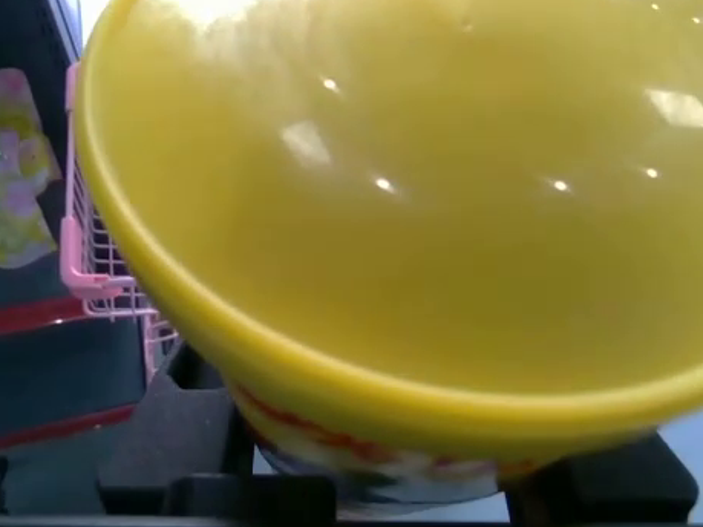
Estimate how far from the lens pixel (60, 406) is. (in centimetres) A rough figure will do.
96 centimetres
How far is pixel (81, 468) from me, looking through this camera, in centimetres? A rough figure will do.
100 centimetres
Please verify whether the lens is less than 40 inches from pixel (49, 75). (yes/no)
yes
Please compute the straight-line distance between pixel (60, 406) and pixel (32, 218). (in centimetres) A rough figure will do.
52 centimetres
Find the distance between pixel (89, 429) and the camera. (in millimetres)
1008 millimetres
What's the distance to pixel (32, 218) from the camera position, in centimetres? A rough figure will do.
61 centimetres
